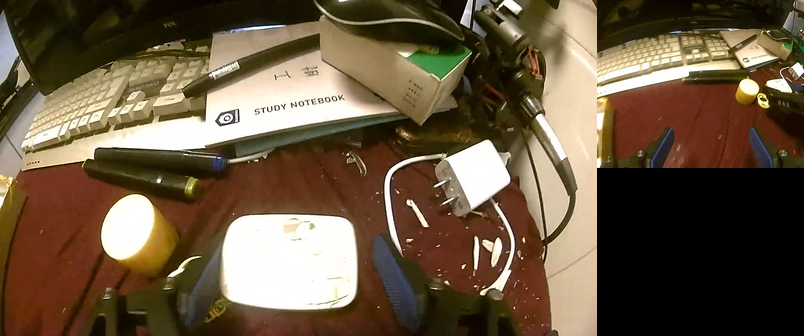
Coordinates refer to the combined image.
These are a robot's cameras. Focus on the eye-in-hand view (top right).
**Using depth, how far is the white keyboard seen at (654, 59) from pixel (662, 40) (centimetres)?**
7.2 centimetres

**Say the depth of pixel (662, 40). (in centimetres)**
30.3 centimetres

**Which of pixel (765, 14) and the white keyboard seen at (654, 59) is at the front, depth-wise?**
the white keyboard seen at (654, 59)

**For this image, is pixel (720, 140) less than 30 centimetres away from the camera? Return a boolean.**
true

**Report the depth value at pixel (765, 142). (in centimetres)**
7.6 centimetres

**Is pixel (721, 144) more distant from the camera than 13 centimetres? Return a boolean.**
true

